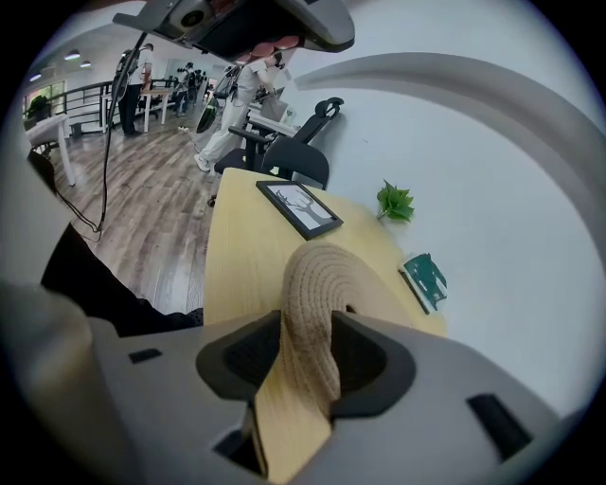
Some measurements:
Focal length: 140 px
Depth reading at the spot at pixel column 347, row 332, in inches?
3.3
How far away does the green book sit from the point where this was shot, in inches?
13.1
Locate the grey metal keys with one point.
Not in this picture.
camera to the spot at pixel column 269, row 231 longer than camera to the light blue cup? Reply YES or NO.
Not in frame.
